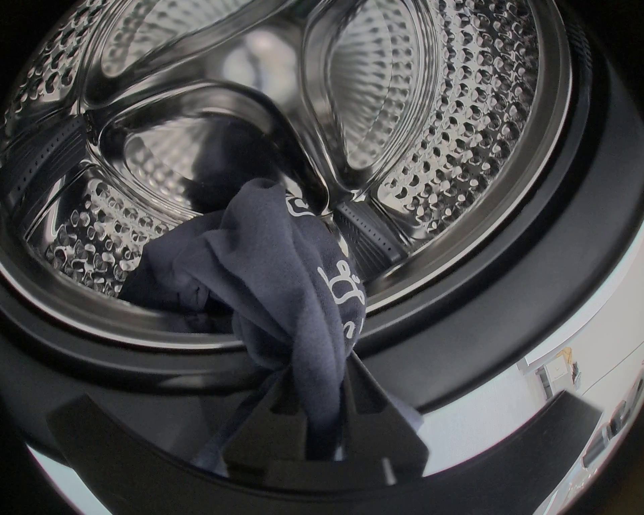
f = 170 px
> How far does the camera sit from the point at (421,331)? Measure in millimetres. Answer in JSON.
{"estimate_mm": 95}
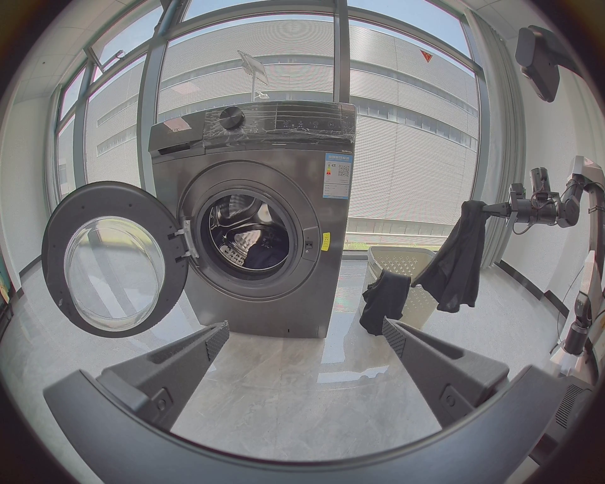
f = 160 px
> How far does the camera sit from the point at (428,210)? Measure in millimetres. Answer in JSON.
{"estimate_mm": 1229}
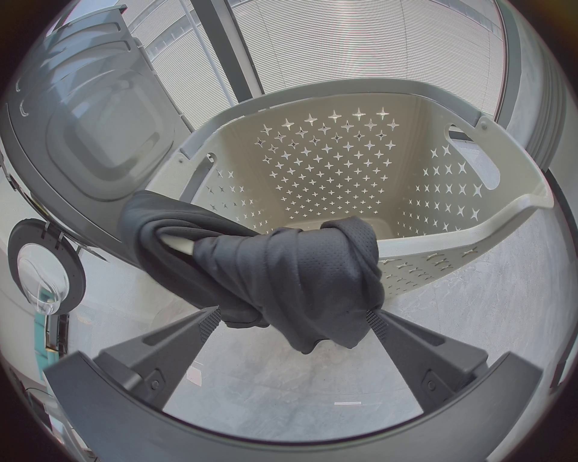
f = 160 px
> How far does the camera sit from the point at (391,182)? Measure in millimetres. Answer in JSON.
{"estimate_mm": 296}
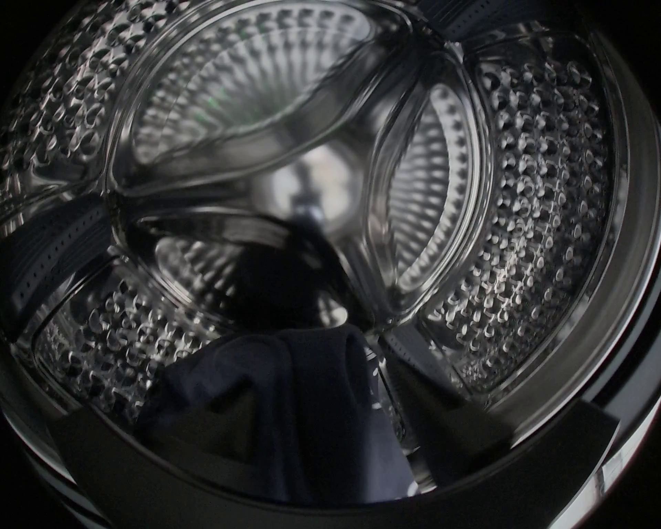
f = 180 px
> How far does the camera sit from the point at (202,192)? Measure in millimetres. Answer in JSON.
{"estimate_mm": 143}
